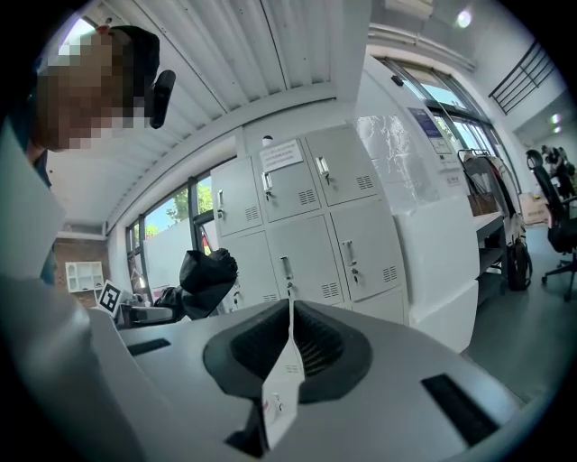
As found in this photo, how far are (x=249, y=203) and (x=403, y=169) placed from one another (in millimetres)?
923

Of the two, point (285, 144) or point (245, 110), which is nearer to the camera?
point (285, 144)

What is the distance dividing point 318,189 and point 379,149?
19.15 inches

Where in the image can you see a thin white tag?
(286, 374)

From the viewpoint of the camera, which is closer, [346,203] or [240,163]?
[346,203]

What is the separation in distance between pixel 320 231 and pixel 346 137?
580 mm

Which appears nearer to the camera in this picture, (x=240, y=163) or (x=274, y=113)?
(x=240, y=163)

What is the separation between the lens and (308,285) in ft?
2.11

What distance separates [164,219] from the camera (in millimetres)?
1912

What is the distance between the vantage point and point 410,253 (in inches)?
22.75

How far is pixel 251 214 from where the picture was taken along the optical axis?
721mm

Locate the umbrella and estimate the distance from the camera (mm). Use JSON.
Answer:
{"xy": [208, 275], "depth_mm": 258}

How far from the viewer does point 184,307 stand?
0.23m

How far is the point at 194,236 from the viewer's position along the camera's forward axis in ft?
5.43

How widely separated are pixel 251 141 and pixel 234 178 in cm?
93.4

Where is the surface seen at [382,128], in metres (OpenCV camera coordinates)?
(0.639, -0.714, 0.694)

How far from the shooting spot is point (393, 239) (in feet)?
1.94

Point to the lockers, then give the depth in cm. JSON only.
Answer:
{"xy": [315, 221], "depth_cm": 65.9}

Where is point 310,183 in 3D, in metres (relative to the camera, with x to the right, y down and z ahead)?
(0.107, -0.252, 0.680)

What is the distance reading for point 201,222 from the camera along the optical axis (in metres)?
1.69
